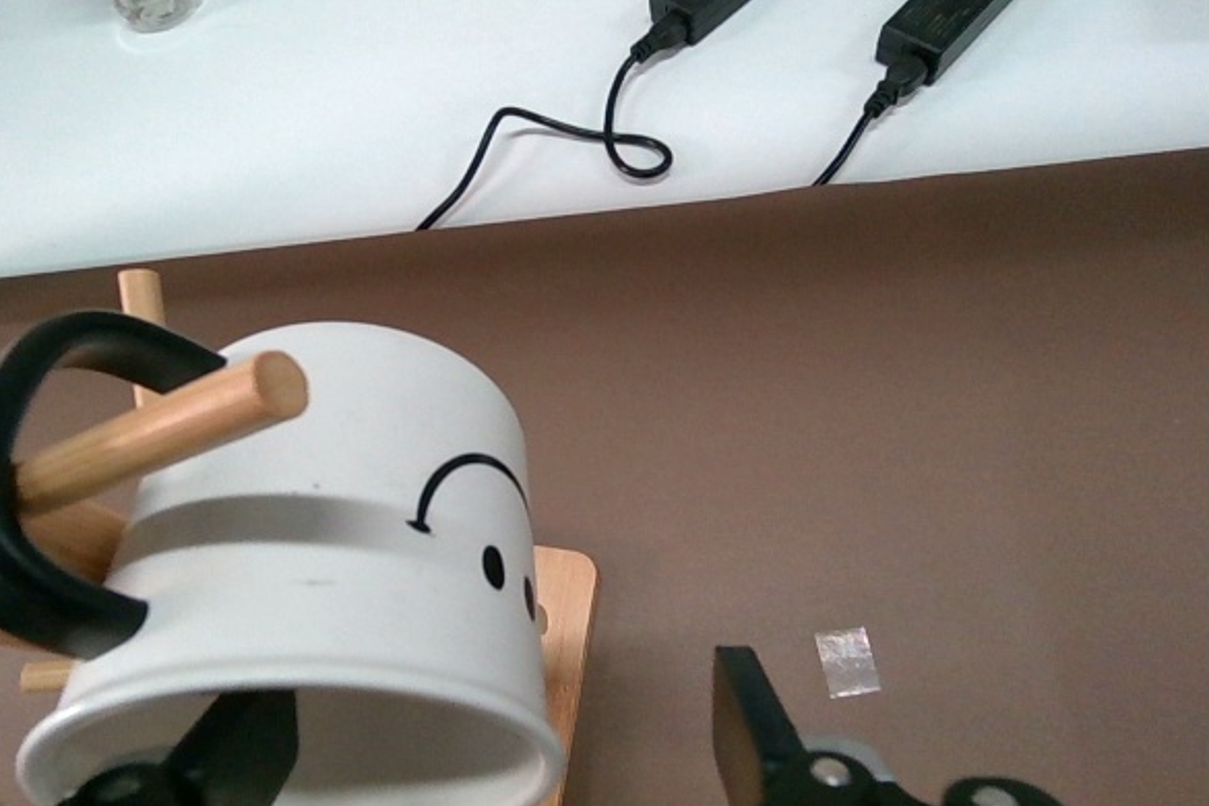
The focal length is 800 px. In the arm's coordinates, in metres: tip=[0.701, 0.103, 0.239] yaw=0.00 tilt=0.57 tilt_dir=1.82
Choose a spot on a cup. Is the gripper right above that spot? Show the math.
Cup: at (333, 561)
Where the gripper would land: (505, 675)
Offset right in the picture ≈ -0.018 m
Offset up in the picture ≈ 0.015 m
Picture right, in the arm's axes = (cos(yaw), sin(yaw)) = (cos(0.00), sin(0.00)) = (1.000, 0.000)
Picture up, in the arm's axes = (-sin(yaw), cos(yaw)) = (0.000, 1.000)
Move = offset right × picture right + offset up × picture up = -0.018 × (1.000, 0.000) + 0.015 × (0.000, 1.000) = (-0.018, 0.015) m
Target = tip + move = (0.701, 0.103) + (-0.018, 0.015) = (0.683, 0.118) m
Distance to move = √((-0.018)² + 0.015²) = 0.023 m
Lined up (within 0.02 m)? 0.023 ≥ 0.02, so no
